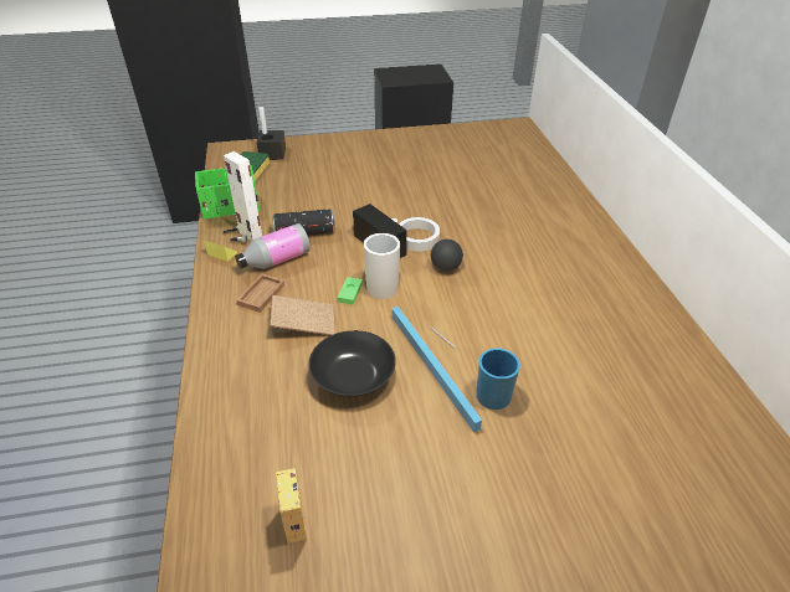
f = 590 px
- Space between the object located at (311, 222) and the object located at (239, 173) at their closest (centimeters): 3 centimetres
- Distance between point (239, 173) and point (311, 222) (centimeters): 19 centimetres
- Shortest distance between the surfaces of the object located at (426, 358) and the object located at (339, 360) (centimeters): 5 centimetres
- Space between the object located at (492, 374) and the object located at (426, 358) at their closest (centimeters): 3 centimetres
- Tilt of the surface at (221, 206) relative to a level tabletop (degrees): 90 degrees
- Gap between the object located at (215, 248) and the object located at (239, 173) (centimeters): 4 centimetres
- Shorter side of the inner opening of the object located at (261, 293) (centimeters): 4 centimetres
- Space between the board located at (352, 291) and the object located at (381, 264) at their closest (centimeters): 1 centimetre
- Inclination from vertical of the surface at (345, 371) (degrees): 90 degrees
